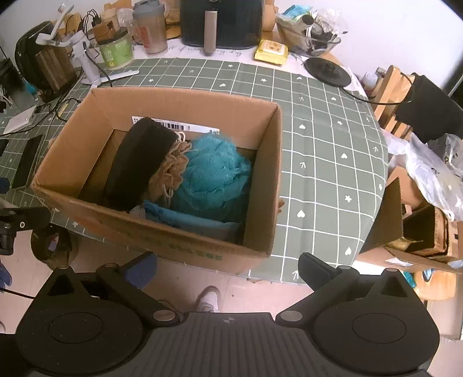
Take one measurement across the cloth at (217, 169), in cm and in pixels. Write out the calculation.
Physical size ≈ 10.0 cm
Opposite edges: (206, 218), (225, 140)
Apparent size = √((225 - 206)² + (218 - 140)²) = 80 px
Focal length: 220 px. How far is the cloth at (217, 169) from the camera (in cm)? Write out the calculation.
Depth = focal length × physical size / apparent size = 220 × 10.0 / 80 = 27.5 cm
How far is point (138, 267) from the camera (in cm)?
10.4
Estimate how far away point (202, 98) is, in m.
0.23
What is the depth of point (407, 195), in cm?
48.5
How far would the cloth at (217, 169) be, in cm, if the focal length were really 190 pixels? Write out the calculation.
Depth = focal length × physical size / apparent size = 190 × 10.0 / 80 = 23.8 cm
